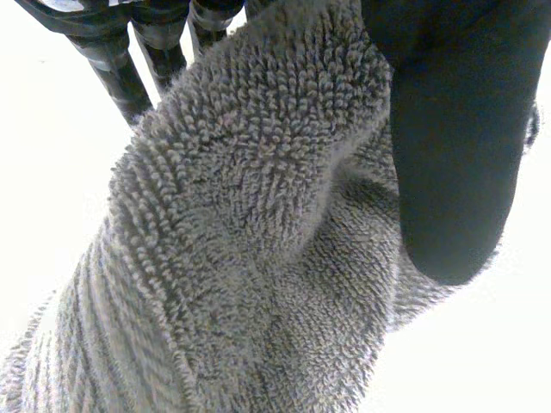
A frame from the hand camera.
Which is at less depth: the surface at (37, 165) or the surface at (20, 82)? The surface at (37, 165)
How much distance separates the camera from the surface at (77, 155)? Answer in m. About 0.512 meters
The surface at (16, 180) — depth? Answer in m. About 0.461 meters
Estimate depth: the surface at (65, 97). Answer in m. About 0.640 meters
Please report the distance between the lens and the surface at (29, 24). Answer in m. About 0.575 meters
